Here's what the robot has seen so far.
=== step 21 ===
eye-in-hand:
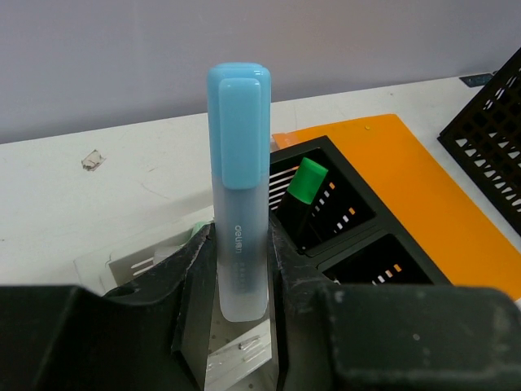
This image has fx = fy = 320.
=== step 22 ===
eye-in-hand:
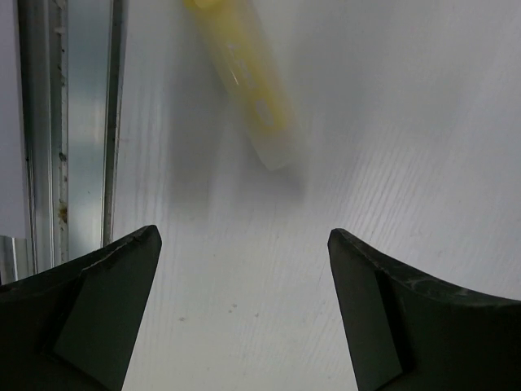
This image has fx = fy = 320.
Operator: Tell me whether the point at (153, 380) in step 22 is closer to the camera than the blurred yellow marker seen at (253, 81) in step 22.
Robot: no
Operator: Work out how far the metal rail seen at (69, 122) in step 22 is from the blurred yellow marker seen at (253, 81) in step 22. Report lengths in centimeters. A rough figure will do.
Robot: 10
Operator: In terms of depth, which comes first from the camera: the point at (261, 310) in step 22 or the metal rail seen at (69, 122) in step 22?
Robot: metal rail seen at (69, 122) in step 22
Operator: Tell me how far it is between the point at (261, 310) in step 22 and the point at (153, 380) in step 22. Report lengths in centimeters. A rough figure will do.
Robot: 9
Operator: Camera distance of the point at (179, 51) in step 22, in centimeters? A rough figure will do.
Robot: 14
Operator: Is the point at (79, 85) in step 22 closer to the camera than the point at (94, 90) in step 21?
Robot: yes
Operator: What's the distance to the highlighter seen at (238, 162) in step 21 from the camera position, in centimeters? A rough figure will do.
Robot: 12
